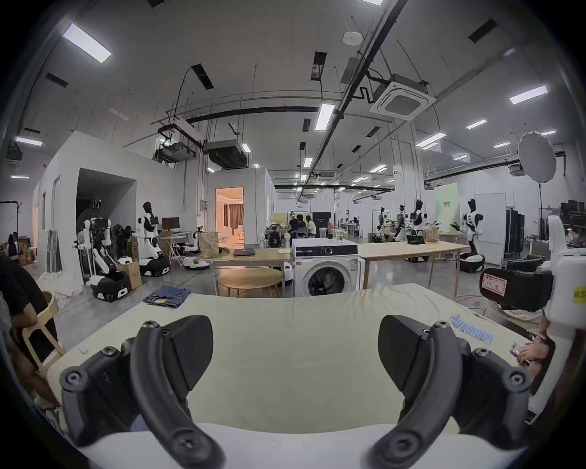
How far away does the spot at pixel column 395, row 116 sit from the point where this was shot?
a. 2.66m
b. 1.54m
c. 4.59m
a
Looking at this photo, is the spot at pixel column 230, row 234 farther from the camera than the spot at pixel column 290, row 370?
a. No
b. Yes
b
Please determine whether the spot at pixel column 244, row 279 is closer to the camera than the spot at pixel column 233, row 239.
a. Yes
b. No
a
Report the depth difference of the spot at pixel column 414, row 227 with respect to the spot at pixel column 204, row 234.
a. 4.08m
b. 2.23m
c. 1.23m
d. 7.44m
b
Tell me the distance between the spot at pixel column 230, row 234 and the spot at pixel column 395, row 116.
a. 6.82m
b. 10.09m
a
